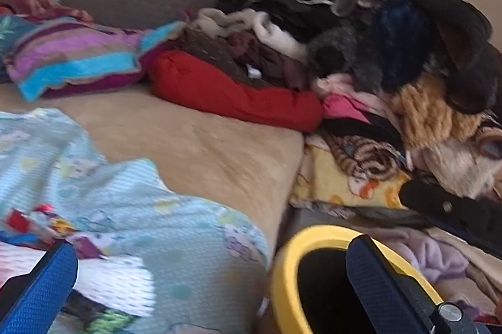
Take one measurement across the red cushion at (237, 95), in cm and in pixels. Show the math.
Actual size ≈ 54.0 cm
Endpoints: (150, 68), (320, 121)
Apparent size = sqrt((320 - 150)^2 + (121 - 68)^2) = 178 px
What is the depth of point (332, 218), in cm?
92.7
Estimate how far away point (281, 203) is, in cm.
69.4
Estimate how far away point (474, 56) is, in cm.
60.3
